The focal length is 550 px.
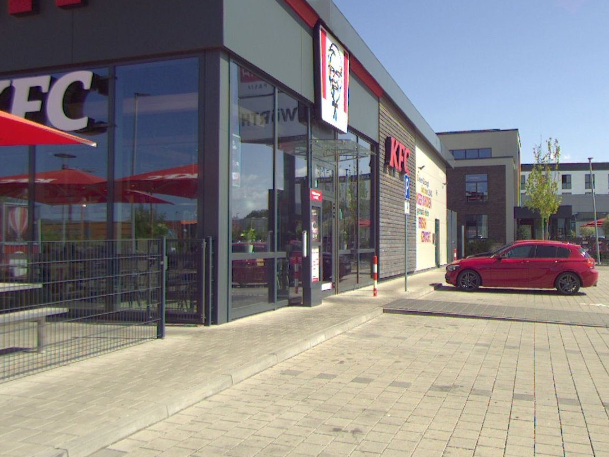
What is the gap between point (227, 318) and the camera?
8.87 meters

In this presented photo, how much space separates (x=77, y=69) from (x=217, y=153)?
2.85 metres

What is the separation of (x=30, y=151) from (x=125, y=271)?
233 inches

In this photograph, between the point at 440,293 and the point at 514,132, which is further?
the point at 514,132

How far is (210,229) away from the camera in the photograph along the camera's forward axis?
8677 mm

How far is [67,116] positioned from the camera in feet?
31.1

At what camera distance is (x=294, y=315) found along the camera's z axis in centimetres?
917

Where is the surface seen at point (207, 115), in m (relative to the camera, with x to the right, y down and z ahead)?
(-1.48, -1.66, 8.72)

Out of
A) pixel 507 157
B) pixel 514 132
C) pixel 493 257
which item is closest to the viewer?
pixel 493 257

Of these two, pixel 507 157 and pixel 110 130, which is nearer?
pixel 110 130

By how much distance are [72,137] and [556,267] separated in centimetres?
1254

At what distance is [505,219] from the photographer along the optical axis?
38650 mm

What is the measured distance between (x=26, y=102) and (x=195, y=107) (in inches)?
126

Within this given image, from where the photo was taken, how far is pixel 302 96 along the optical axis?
1172 centimetres

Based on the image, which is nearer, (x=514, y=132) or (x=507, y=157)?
(x=507, y=157)

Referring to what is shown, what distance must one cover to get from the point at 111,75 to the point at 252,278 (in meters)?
9.89

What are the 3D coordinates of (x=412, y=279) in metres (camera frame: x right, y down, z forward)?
(3.32, 1.49, 16.76)

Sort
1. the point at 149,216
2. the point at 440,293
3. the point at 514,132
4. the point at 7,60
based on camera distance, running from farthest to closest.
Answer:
the point at 149,216 → the point at 514,132 → the point at 440,293 → the point at 7,60

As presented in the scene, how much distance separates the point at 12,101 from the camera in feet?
32.6

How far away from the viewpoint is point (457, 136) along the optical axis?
142 ft

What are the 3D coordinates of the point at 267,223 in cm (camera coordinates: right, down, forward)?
(-70, -10, 1100)

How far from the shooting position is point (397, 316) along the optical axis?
976 centimetres

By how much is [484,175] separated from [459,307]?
31.0 meters
